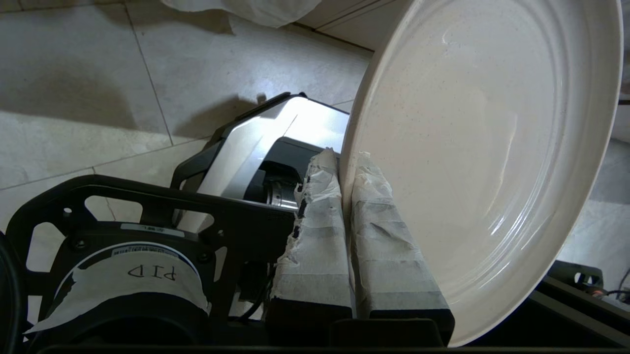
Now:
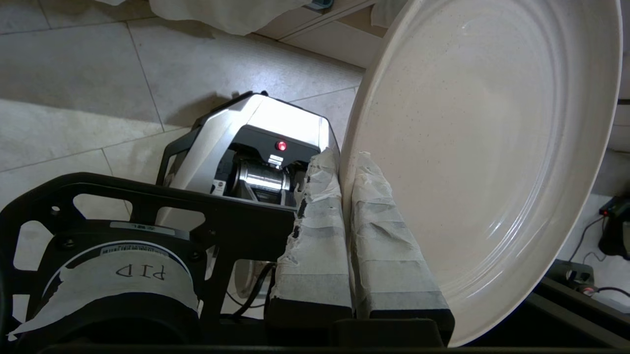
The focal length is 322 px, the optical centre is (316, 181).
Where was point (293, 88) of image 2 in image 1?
[330, 89]
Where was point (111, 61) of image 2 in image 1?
[105, 54]
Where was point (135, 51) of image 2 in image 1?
[136, 42]
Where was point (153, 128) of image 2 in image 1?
[158, 140]
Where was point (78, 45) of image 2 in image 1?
[61, 34]
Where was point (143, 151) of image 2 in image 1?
[147, 170]
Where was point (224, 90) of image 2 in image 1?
[248, 92]
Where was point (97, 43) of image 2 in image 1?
[86, 30]
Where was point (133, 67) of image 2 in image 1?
[134, 62]
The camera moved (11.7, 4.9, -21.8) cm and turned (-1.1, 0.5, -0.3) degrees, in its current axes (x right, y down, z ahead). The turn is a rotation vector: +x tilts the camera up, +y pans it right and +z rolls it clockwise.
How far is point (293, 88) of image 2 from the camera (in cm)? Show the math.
In image 1: (330, 89)
Lens distortion: small
Without the rotation = (330, 89) rotated by (1.1, -0.5, 0.3) degrees = (328, 82)
Shift in x = 328 - 293 = 35 px
Pixels from centre = 328 - 316 = 12 px
Depth = (focal length · move right - pixels from centre · move ahead) / shift = (322 · 11.7 - 12 · (-21.8)) / 35 = (3767.4 - (-261.6)) / 35 = 4029 / 35 = 115.1 cm
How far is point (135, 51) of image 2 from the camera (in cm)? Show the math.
In image 1: (136, 42)
Lens distortion: small
Without the rotation = (136, 42) rotated by (1.1, -0.5, 0.3) degrees = (131, 33)
Shift in y = 33 - 51 = -18 px
Pixels from centre = 33 - 181 = -148 px
Depth = (focal length · move down - pixels from centre · move ahead) / shift = (322 · 4.9 - (-148) · (-21.8)) / (-18) = (1577.8 - 3226.4) / (-18) = -1648.6 / (-18) = 91.6 cm
